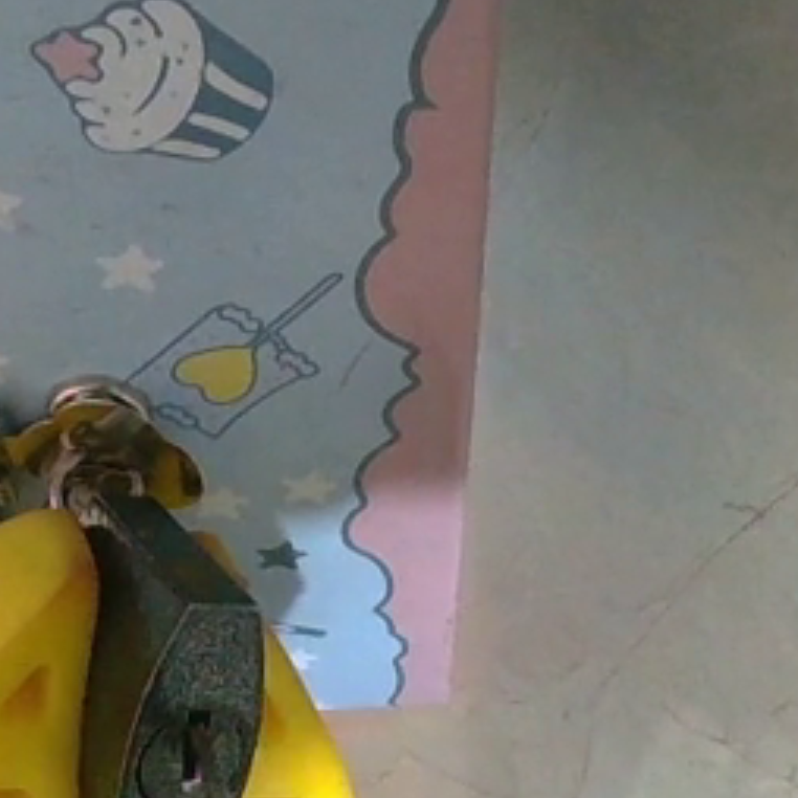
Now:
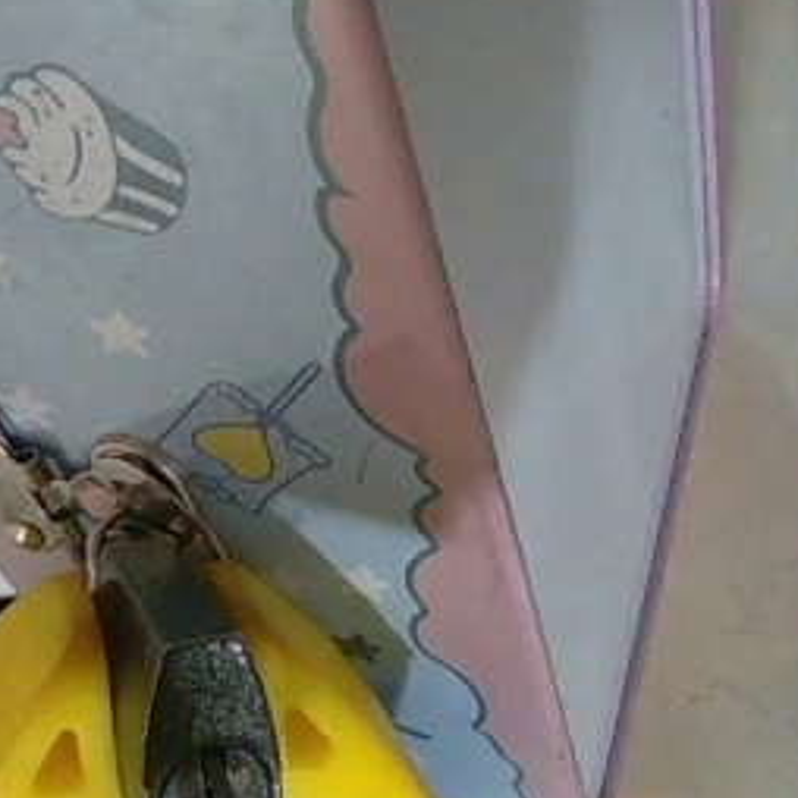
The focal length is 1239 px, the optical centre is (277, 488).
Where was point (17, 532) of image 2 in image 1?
moved
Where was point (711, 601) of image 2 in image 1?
hidden
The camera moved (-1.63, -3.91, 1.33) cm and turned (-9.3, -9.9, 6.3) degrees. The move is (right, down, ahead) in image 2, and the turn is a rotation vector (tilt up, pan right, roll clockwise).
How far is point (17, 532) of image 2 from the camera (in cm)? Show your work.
In image 1: it moved, so can't triangulate
Depth: about 14.3 cm
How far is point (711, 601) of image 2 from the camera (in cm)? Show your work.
In image 1: hidden, so can't triangulate
Depth: about 29.8 cm
